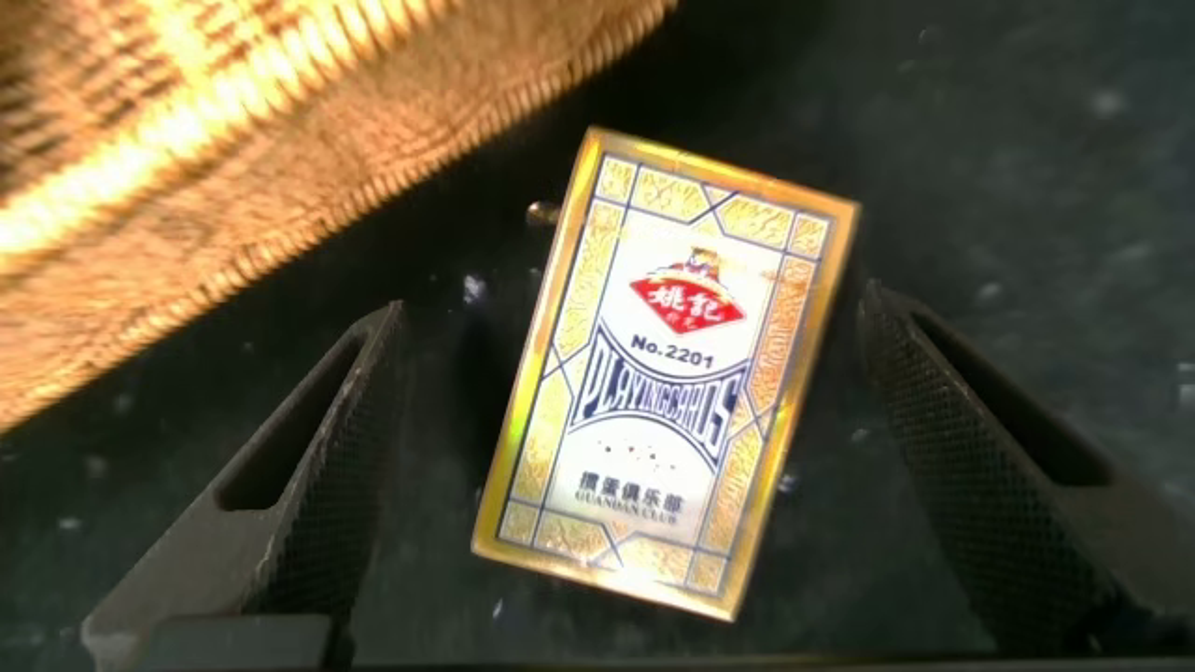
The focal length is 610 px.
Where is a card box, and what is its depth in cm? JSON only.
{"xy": [667, 364], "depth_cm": 12.5}
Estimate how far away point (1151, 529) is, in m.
0.068
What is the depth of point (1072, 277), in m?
0.144
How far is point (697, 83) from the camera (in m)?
0.141
